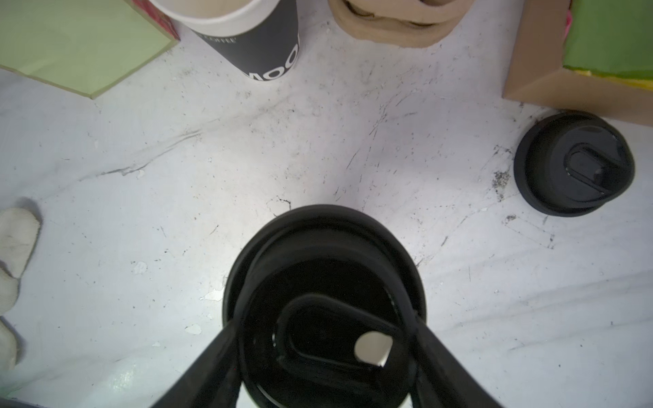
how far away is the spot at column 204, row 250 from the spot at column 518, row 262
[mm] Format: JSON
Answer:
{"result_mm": 314}
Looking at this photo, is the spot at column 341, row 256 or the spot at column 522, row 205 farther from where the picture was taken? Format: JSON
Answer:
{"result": "spot at column 522, row 205"}
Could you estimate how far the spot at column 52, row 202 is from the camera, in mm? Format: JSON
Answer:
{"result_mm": 247}
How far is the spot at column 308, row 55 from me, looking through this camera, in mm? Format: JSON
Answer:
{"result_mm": 222}
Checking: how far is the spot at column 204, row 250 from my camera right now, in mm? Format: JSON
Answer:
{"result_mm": 240}
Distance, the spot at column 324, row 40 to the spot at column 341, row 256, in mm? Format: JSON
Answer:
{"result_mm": 214}
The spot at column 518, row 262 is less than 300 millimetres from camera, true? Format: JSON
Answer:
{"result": true}
